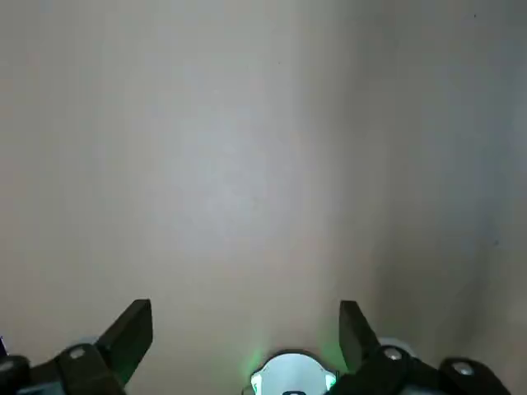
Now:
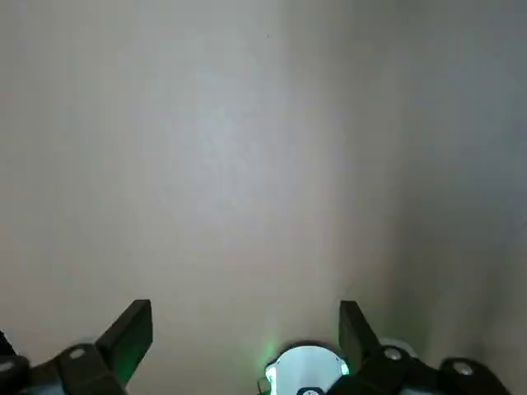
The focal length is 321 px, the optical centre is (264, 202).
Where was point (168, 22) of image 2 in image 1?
[194, 48]
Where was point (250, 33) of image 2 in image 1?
[261, 62]
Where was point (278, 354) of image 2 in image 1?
[264, 361]
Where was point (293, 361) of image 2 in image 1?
[279, 369]
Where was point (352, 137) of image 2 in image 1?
[342, 155]
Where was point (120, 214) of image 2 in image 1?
[130, 212]
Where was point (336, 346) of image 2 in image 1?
[320, 354]
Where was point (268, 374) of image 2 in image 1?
[253, 381]
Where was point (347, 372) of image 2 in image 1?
[329, 382]
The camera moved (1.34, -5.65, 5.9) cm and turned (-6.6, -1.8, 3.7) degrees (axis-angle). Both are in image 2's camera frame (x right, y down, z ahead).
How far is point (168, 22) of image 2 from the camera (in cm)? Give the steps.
Same point in image 1: (194, 48)
Lens distortion: small
Corrected for the turn = (194, 48) rotated by (6.6, 1.8, -3.7) degrees = (189, 6)
Parallax in x = 189 - 168 = 21 px
Pixels from centre = 189 - 264 = -75 px
Depth = (focal length * move right - pixels from centre * move ahead) / parallax = (321 * 1.34 - (-75) * 5.9) / 21 = (430.14 - (-442.5)) / 21 = 872.64 / 21 = 41.6 cm
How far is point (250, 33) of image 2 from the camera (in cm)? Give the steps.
Same point in image 1: (261, 62)
Lens distortion: small
Corrected for the turn = (261, 62) rotated by (6.6, 1.8, -3.7) degrees = (260, 16)
Parallax in y = 16 - 33 = -17 px
Pixels from centre = 16 - 202 = -186 px
Depth = (focal length * move down - pixels from centre * move ahead) / parallax = (321 * (-5.65) - (-186) * 5.9) / (-17) = (-1813.65 - (-1097.4)) / (-17) = -716.25 / (-17) = 42.1 cm
